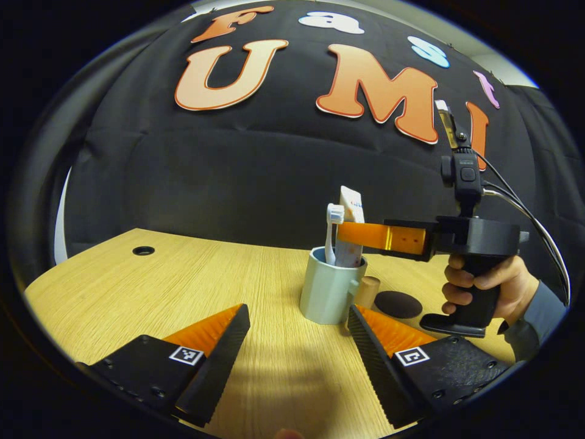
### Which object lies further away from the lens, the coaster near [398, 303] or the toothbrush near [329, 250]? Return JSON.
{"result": "coaster"}

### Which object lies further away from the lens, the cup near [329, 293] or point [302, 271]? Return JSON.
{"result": "point [302, 271]"}

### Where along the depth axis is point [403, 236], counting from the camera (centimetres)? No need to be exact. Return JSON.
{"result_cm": 15}

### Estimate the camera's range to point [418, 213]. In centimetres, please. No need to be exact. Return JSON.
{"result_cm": 52}

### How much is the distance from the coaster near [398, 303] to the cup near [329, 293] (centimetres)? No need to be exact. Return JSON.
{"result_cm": 17}

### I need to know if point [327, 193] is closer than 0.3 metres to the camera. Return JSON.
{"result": false}

